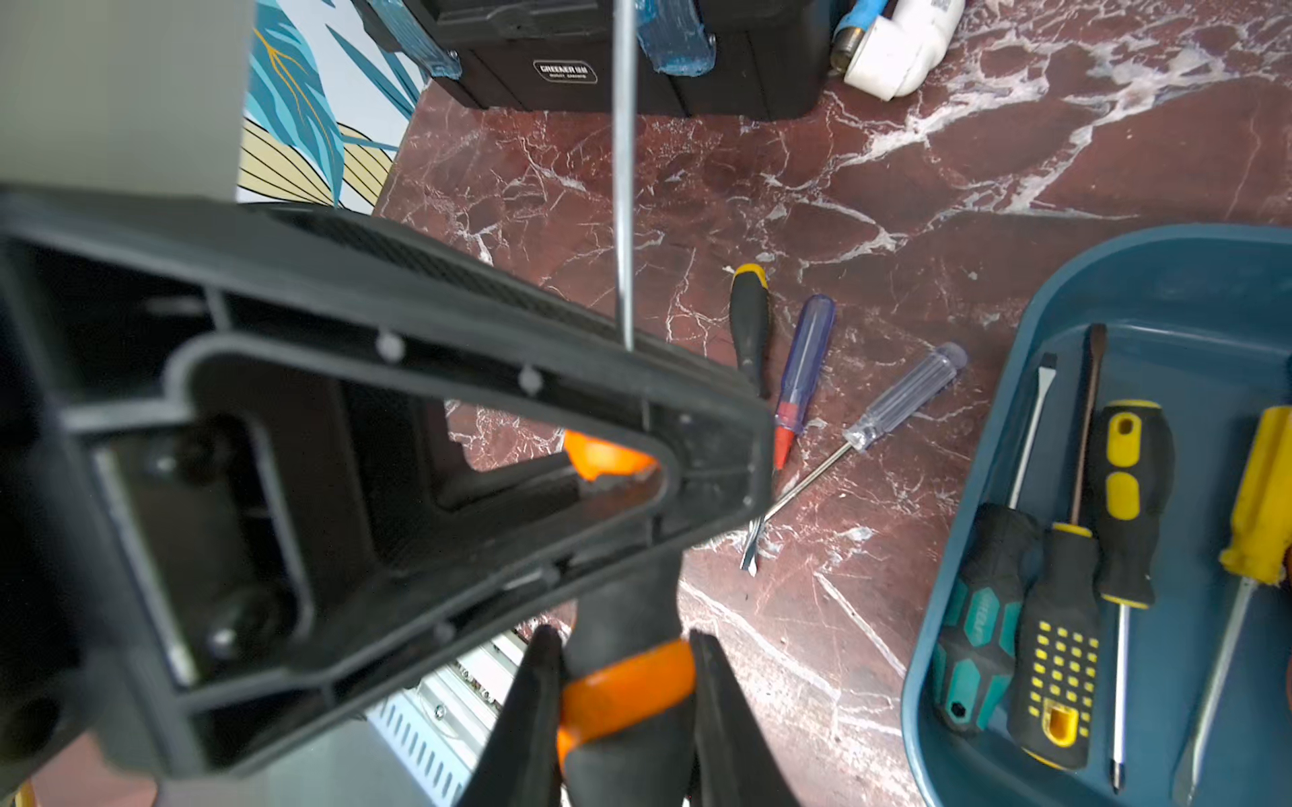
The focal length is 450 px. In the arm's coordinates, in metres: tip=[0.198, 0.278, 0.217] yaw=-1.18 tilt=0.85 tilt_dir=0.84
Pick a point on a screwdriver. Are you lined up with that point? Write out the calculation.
Screwdriver: pixel (621, 682)
Spot straight below the gripper: (786, 580)
Offset right in the image ≈ 0.008 m, ignoring height (the point only appears left of the landing spot because of the viewpoint)
Offset up in the image ≈ 0.001 m
Image right, in the arm's axes = (cos(yaw), sin(yaw)) = (cos(-1.18), sin(-1.18)) = (0.381, -0.925)
Image up, in the arm's axes = (-sin(yaw), cos(yaw)) = (0.925, 0.381)
Move = offset right · image right + offset up · image up = 0.008 · (0.381, -0.925) + 0.001 · (0.925, 0.381) = (0.004, -0.007) m
New position = tip + move = (0.198, 0.278) + (0.004, -0.007) = (0.202, 0.271) m
Length of the move = √(0.004² + (-0.007)²) = 0.008 m
Lined up (within 0.02 m)? 0.008 < 0.02, so yes
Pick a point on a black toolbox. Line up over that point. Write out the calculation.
Black toolbox: pixel (735, 71)
Spot straight below the gripper: (786, 580)
Offset right in the image ≈ 0.000 m
Offset up in the image ≈ 0.295 m
Image right, in the arm's axes = (cos(yaw), sin(yaw)) = (cos(-1.18), sin(-1.18)) = (0.381, -0.925)
Image up, in the arm's axes = (-sin(yaw), cos(yaw)) = (0.925, 0.381)
Move = offset right · image right + offset up · image up = 0.000 · (0.381, -0.925) + 0.295 · (0.925, 0.381) = (0.273, 0.112) m
New position = tip + move = (0.198, 0.278) + (0.273, 0.112) = (0.471, 0.390) m
Length of the move = √(0.273² + 0.112²) = 0.295 m
Lined up before the move (within 0.02 m)? 0.295 ≥ 0.02, so no
